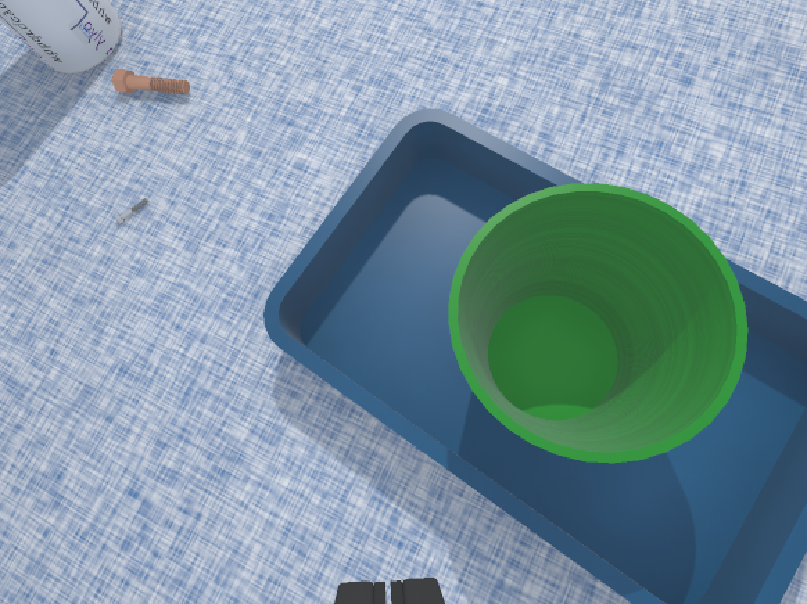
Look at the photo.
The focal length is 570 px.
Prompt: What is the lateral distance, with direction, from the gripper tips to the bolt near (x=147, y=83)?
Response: 0.132 m left

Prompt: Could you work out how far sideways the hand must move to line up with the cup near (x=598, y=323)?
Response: 0.100 m right

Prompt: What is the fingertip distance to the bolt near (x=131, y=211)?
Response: 0.257 m

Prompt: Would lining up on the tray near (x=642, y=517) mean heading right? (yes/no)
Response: Yes

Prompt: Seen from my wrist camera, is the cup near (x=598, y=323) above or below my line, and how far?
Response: 0.035 m up

